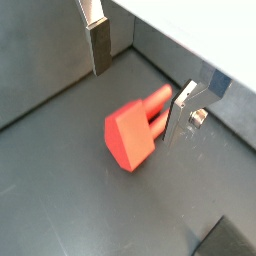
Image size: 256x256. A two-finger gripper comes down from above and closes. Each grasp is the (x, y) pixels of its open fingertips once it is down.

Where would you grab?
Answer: [[110, 155], [148, 120]]

